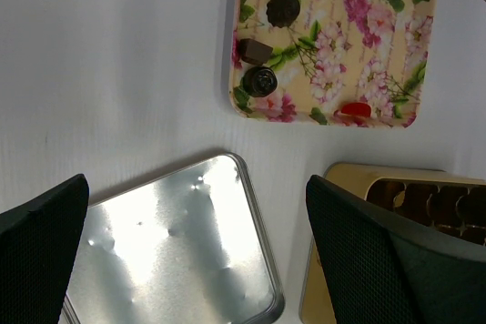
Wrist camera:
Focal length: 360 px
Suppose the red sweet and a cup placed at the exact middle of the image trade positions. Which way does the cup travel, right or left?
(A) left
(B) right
(B)

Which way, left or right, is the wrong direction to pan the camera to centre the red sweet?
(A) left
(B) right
(A)

